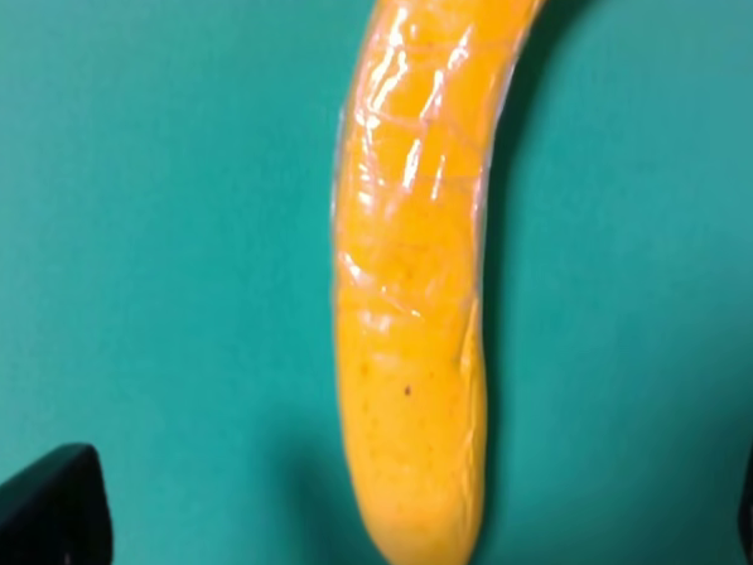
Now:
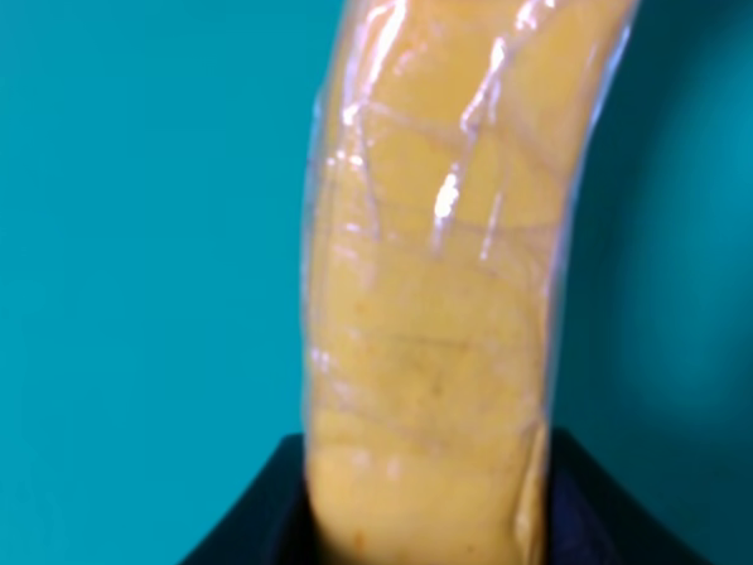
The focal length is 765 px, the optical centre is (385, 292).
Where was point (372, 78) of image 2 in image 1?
moved
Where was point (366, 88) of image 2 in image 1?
moved
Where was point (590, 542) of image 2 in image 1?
on the gripper
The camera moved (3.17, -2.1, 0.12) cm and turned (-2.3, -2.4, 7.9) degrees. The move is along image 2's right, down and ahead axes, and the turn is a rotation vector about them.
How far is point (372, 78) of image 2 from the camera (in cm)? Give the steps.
Same point in image 1: it moved, so can't triangulate
Depth ≈ 9.5 cm
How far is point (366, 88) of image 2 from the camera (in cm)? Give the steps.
Same point in image 1: it moved, so can't triangulate
Depth ≈ 9.5 cm
